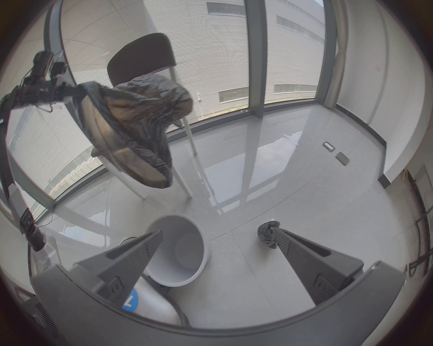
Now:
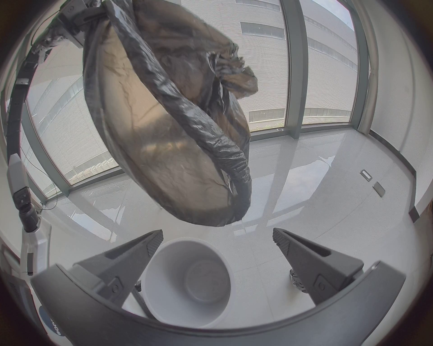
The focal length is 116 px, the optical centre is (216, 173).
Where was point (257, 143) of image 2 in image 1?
[225, 125]
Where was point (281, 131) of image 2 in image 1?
[245, 112]
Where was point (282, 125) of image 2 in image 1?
[247, 106]
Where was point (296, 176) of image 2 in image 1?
[260, 152]
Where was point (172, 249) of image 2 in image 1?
[158, 228]
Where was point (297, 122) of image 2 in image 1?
[260, 102]
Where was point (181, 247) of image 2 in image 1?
[165, 224]
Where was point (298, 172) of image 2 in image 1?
[261, 149]
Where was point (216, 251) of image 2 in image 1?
[189, 220]
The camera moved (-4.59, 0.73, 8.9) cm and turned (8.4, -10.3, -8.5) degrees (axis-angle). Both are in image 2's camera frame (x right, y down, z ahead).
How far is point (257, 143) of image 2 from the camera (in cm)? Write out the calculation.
In image 1: (225, 125)
Lens distortion: small
With the camera's turn undone = (225, 125) rotated by (-8.4, 10.3, 8.5) degrees = (251, 146)
Disparity in x = 251 − 257 = -6 px, too small to triangulate
Depth ≈ 100.7 cm
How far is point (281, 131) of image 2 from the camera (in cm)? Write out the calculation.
In image 1: (245, 112)
Lens distortion: too large to triangulate
Depth ≈ 101.1 cm
